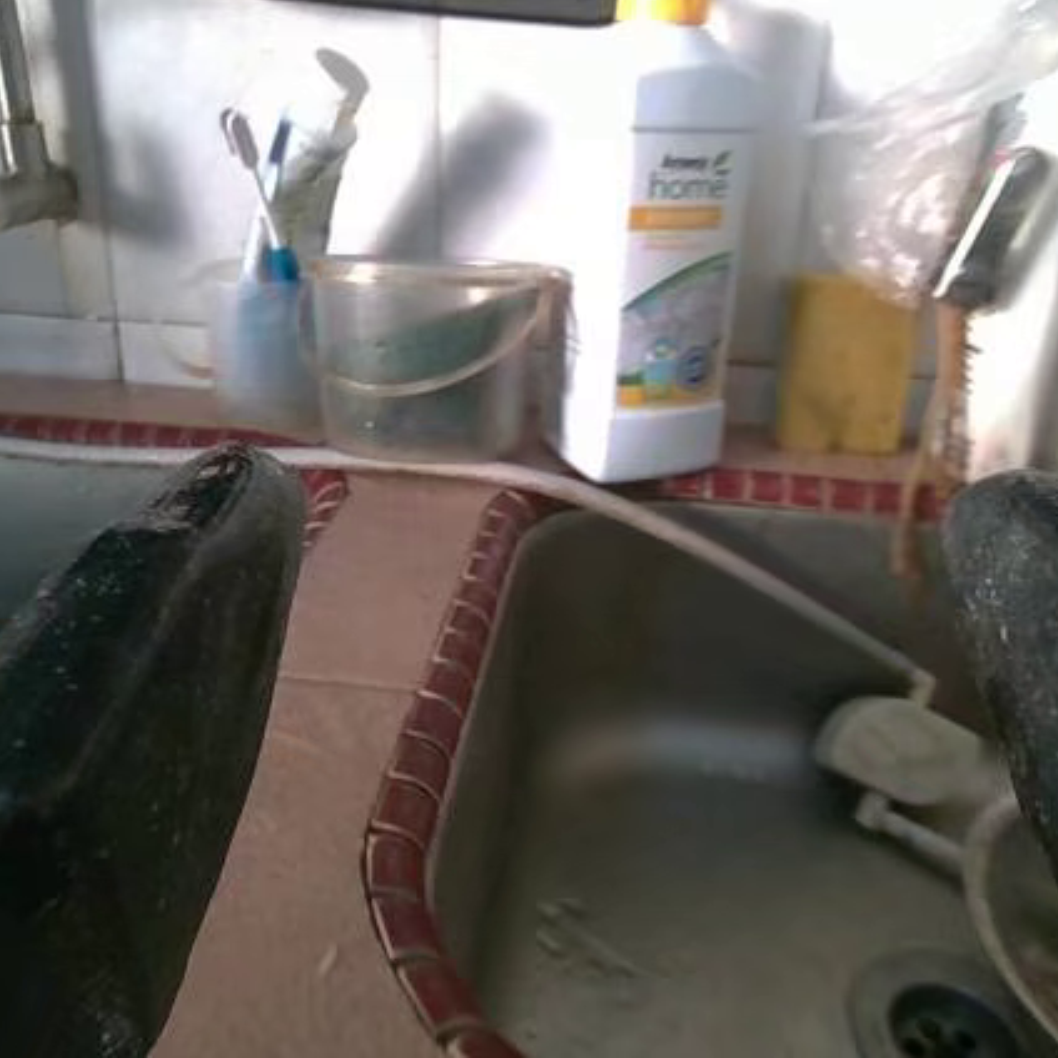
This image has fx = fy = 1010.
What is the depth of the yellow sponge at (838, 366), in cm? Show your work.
True size ≈ 6.4 cm
Endpoints: (785, 358), (911, 377)
Apparent size = √((911 - 785)² + (377 - 358)²) = 127 px
Depth = focal length · true size / apparent size = 1010 · 6.4 / 127 = 50.9 cm
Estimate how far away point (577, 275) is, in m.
0.46
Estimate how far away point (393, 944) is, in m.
0.23
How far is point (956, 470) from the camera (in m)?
0.49
